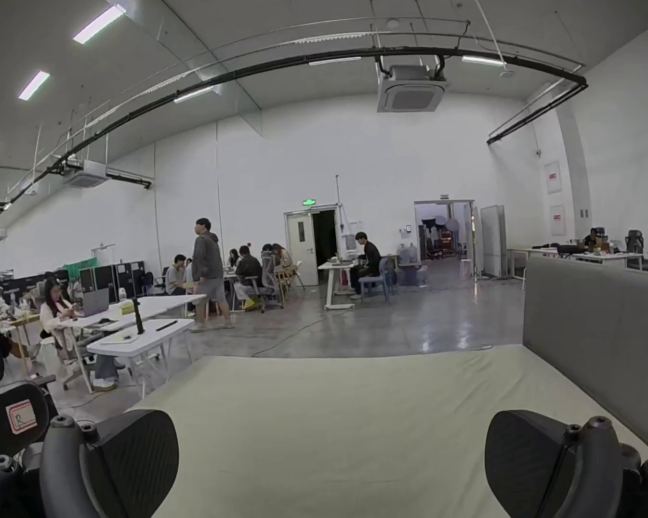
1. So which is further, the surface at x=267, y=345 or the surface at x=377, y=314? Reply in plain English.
Of the surface at x=267, y=345 and the surface at x=377, y=314, the more remote from the camera is the surface at x=377, y=314.
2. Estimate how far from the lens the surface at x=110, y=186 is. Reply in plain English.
Measured from the camera, the surface at x=110, y=186 is 27 feet away.
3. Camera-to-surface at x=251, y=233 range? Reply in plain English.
The range from the camera to the surface at x=251, y=233 is 25 feet.
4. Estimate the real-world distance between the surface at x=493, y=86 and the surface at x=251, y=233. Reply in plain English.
The distance separating the surface at x=493, y=86 and the surface at x=251, y=233 is roughly 27 feet.
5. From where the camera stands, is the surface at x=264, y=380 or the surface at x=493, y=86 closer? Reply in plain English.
Between the surface at x=264, y=380 and the surface at x=493, y=86, the one closer to the camera is the surface at x=264, y=380.
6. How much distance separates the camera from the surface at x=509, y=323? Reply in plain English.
The surface at x=509, y=323 appears at a camera distance of 10 feet.
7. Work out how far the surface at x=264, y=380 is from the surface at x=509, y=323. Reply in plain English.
As the crow flies, the surface at x=264, y=380 to the surface at x=509, y=323 is 11 feet.
